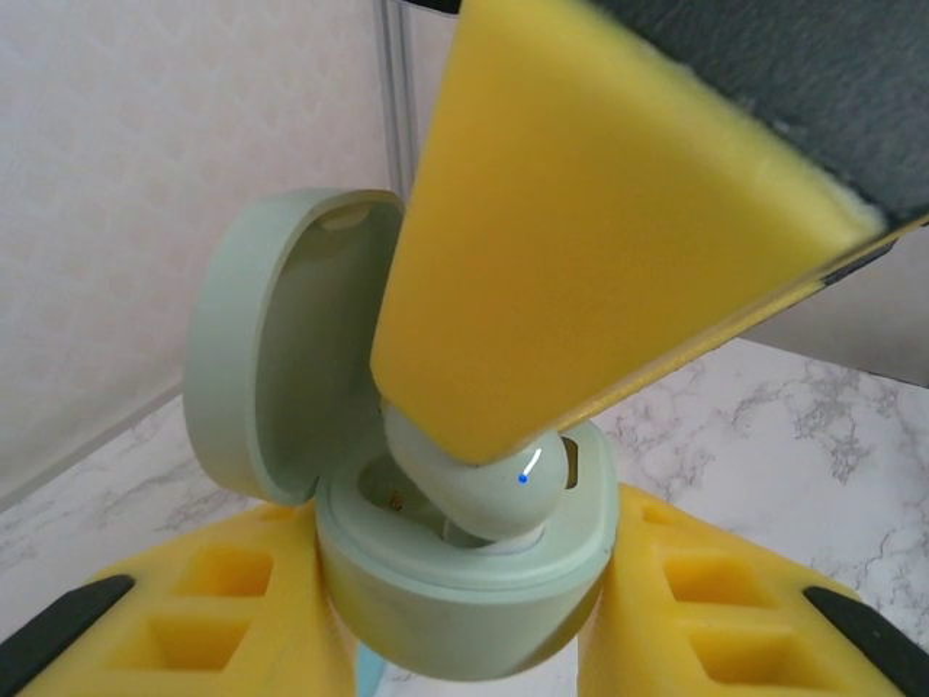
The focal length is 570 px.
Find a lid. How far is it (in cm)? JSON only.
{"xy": [279, 385], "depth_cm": 7.7}
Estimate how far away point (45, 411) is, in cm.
51.8
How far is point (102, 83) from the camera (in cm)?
47.2
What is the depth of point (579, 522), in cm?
6.8
